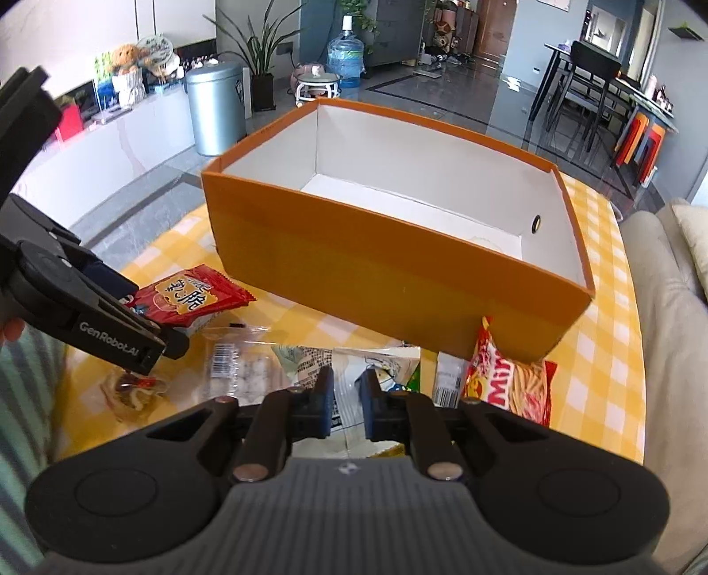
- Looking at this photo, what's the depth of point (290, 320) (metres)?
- Approximately 0.279 metres
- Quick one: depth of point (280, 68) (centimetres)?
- Approximately 186.1 centimetres
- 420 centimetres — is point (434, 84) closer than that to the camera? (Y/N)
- Y
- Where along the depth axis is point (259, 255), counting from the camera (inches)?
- Approximately 10.3 inches
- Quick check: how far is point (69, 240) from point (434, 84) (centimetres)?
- Approximately 314.9 centimetres
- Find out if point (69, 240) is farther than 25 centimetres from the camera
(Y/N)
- N
